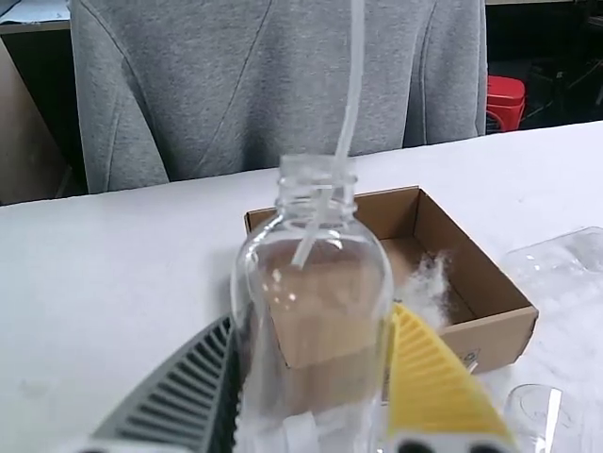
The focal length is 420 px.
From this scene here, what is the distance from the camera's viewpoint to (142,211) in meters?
0.46

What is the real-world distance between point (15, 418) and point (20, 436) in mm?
16

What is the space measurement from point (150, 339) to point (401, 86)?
0.40m

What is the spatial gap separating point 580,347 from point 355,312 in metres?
0.28

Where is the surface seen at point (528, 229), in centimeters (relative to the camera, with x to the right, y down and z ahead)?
(21.4, 0.1, 40.6)

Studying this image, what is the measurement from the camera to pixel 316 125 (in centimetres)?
51.5

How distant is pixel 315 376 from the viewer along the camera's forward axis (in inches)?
4.20

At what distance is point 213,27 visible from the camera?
438 mm

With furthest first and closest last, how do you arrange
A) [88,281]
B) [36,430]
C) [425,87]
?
1. [425,87]
2. [88,281]
3. [36,430]

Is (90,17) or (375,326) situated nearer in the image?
(375,326)

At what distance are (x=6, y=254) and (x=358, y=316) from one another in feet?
1.42

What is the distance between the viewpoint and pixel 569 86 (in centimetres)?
206.2

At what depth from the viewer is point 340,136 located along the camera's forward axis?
0.53m

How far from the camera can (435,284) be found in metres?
0.35

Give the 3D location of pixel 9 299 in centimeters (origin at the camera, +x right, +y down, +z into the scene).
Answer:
(-25.2, 6.1, 36.6)

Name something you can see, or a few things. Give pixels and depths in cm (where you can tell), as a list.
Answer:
- clear bottle (313,284)
- cardboard box (462,256): 33.7 cm
- white bench (114,265): 39.2 cm
- thin translucent dip tube (350,84): 49.4 cm

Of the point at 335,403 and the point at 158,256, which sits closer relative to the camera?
the point at 335,403

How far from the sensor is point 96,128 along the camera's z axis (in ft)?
1.54
